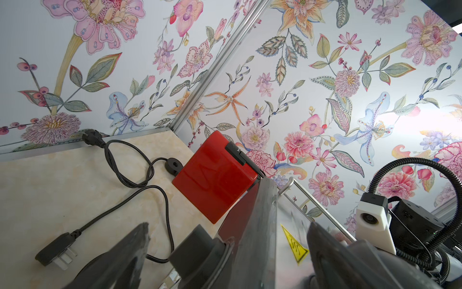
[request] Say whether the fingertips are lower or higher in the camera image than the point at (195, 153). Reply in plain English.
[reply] The fingertips are lower in the camera image.
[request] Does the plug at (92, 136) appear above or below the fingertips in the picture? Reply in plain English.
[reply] The plug at (92, 136) appears above the fingertips in the picture.
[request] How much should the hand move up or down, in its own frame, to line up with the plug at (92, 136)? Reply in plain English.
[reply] The gripper should go 7.7 cm down.
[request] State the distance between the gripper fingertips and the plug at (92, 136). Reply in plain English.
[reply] 43.5 cm in a straight line.
